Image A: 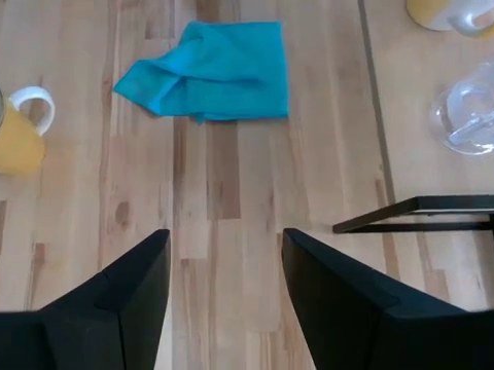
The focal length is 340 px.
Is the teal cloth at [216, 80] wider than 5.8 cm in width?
Yes.
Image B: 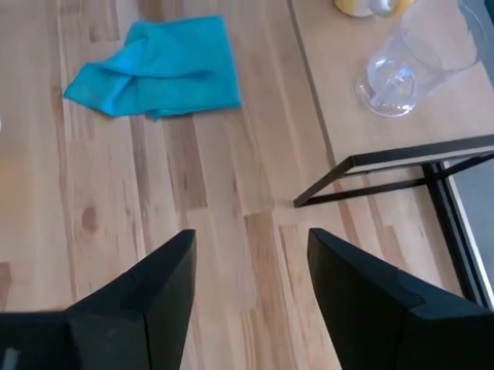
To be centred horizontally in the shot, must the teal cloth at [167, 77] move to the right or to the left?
Right.
